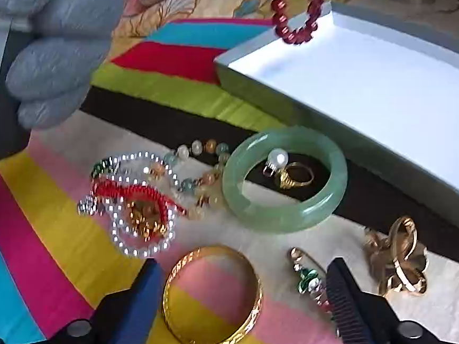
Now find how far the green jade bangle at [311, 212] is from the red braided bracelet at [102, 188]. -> 14.1 centimetres
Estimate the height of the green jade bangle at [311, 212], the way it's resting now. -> 1.8 centimetres
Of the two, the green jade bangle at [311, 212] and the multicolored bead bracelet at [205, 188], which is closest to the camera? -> the green jade bangle
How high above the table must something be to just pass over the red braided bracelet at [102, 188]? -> 3.0 centimetres
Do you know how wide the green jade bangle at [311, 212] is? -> 7.6 centimetres
